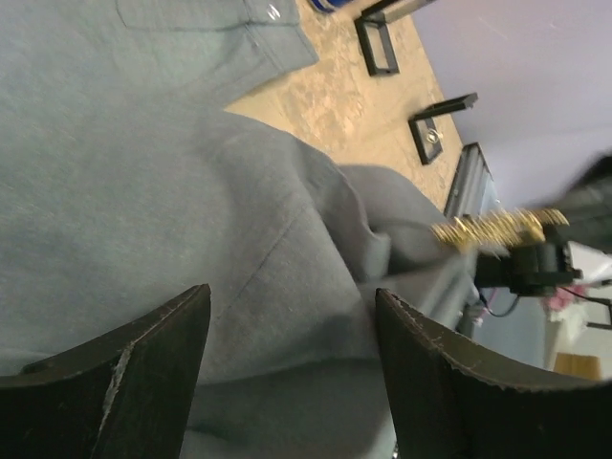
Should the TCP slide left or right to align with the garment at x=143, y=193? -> left
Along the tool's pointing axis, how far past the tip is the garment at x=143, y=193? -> 2.4 in
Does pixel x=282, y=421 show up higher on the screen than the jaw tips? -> no
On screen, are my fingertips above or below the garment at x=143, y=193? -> below
